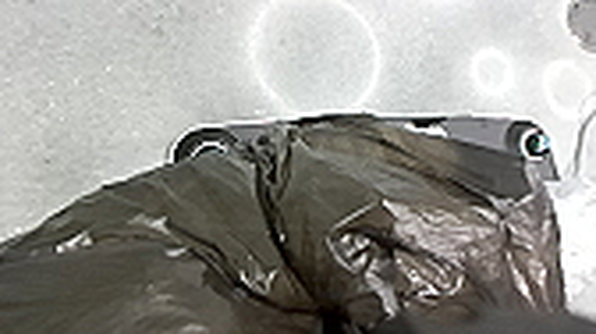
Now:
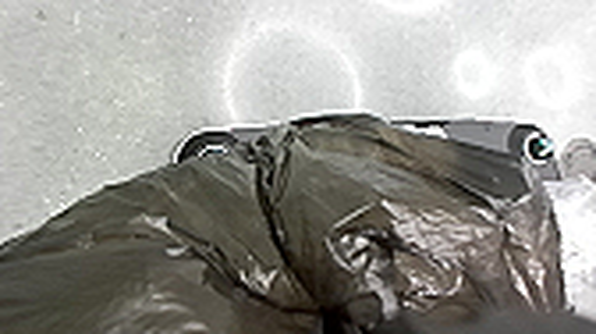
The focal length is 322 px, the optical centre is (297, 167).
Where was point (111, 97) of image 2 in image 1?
[112, 92]
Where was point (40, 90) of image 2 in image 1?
[43, 74]
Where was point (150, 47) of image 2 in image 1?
[159, 47]
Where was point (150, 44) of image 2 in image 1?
[160, 44]
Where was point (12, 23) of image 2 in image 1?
out of view
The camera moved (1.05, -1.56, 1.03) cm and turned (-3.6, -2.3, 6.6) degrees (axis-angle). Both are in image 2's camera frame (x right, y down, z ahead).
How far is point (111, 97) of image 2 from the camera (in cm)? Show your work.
In image 1: (112, 92)
Lens distortion: small
Without the rotation = (112, 92) rotated by (3.6, 2.3, -6.6) degrees = (118, 93)
Shift in x = 118 - 111 = 7 px, too small to triangulate
Depth: about 68.7 cm
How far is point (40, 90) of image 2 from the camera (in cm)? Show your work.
In image 1: (43, 74)
Lens distortion: small
Without the rotation = (43, 74) rotated by (3.6, 2.3, -6.6) degrees = (49, 84)
Shift in x = 49 - 40 = 9 px, too small to triangulate
Depth: about 65.5 cm
